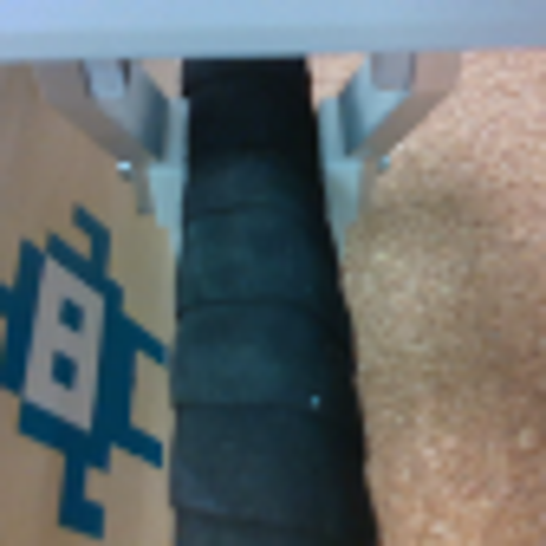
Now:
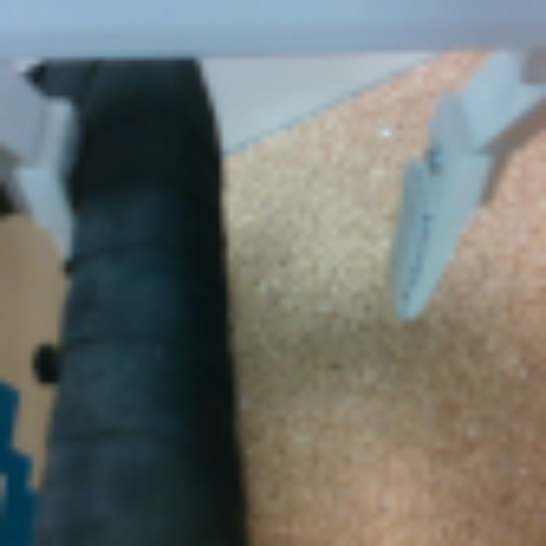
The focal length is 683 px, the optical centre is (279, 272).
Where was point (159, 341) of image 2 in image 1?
moved
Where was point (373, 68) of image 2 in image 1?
out of view
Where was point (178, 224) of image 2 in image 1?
moved
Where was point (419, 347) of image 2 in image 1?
out of view
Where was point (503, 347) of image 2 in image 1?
out of view
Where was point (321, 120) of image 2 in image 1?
out of view
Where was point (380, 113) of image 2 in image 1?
out of view
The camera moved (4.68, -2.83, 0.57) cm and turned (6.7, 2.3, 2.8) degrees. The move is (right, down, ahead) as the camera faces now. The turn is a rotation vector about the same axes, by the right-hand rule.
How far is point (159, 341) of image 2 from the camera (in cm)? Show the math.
Same point in image 1: it moved, so can't triangulate
Estimated depth ~ 10.0 cm
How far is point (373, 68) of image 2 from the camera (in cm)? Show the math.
Same point in image 1: out of view, so can't triangulate
Estimated depth ~ 35.7 cm
